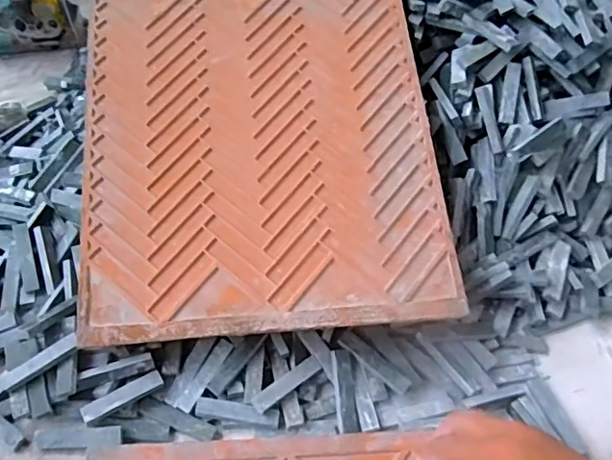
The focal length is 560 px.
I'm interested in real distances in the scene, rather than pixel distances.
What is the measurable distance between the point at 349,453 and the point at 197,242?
19.8cm

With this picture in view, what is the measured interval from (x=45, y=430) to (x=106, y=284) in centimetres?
11.7

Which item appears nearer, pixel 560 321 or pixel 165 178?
pixel 165 178

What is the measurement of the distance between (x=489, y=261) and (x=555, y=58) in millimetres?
207

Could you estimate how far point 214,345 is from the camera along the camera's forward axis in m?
0.45

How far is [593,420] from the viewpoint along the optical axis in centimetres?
46.6

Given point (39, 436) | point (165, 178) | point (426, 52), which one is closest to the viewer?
point (39, 436)

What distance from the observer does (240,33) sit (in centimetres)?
51.5

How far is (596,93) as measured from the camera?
0.56 m

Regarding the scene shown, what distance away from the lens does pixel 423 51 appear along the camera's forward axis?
57.3 cm

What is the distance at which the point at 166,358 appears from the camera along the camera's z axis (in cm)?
44.4

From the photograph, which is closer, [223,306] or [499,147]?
[223,306]

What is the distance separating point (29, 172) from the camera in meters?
0.55

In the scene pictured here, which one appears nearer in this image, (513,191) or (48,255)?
(48,255)

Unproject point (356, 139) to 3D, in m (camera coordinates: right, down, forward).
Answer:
(0.042, -0.079, 0.488)

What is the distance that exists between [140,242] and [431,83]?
0.32 metres

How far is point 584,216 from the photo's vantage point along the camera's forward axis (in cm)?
56.3

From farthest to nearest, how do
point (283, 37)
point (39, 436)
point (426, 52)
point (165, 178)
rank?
1. point (426, 52)
2. point (283, 37)
3. point (165, 178)
4. point (39, 436)

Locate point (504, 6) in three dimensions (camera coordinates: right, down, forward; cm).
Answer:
(18.6, -21.2, 54.6)

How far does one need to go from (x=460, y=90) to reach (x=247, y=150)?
0.687ft

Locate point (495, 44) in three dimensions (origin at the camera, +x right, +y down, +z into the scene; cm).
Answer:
(17.5, -17.4, 54.0)

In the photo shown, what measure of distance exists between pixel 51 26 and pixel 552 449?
2.429 feet

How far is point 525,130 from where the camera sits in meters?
0.54
